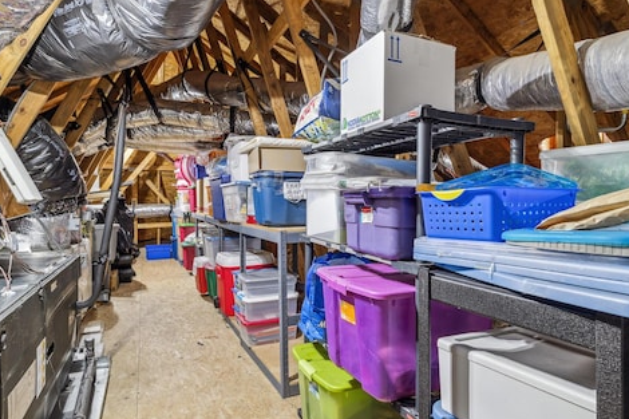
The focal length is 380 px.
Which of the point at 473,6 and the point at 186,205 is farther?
the point at 186,205

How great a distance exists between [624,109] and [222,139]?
3988 millimetres

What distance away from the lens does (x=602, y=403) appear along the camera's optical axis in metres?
0.62

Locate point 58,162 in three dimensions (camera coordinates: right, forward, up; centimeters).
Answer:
(-159, 239, 29)

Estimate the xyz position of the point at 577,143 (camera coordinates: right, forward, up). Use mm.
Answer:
(844, 1197, 211)

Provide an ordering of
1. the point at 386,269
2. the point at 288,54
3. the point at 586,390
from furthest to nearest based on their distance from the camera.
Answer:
the point at 288,54, the point at 386,269, the point at 586,390

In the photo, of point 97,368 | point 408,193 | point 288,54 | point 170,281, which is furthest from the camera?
point 170,281

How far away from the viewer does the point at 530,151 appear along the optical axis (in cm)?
313

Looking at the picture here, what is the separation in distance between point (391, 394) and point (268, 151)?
1.71 meters

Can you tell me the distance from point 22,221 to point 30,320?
131cm

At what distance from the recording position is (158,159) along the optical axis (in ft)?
26.5

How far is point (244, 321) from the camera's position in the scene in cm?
277

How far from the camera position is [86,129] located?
3803 millimetres

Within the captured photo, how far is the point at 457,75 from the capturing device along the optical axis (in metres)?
2.13

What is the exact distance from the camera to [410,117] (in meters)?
1.20

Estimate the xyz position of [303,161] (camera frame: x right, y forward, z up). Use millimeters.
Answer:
(-76, 2623, 336)

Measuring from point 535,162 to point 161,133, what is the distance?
12.2 ft

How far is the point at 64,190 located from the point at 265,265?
4.82 ft

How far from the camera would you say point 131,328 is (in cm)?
328

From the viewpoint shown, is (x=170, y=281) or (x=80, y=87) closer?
(x=80, y=87)

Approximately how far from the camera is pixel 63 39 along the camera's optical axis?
180 cm

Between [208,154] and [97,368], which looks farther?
[208,154]

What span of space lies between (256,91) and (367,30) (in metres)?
2.21
